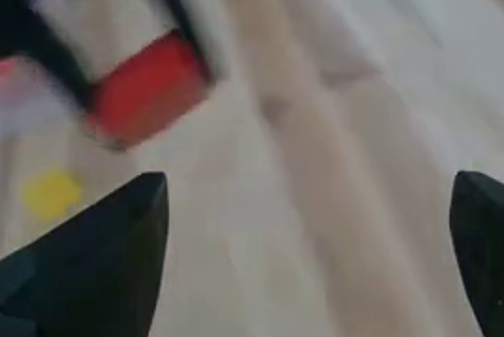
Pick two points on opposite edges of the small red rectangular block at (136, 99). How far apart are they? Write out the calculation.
Real span ≈ 3.4 cm
Endpoints: (96, 126), (196, 60)
Apparent span = √((196 − 96)² + (126 − 60)²) = 120 px
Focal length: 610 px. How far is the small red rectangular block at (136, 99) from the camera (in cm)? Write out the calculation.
Depth = focal length × real span ÷ apparent span = 610 × 3.4 ÷ 120 = 17.3 cm
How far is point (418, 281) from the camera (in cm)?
28.8
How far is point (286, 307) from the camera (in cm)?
29.7
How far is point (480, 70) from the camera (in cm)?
37.5
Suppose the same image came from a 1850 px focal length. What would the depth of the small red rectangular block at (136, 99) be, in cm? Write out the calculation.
Depth = focal length × real span ÷ apparent span = 1850 × 3.4 ÷ 120 = 52.4 cm
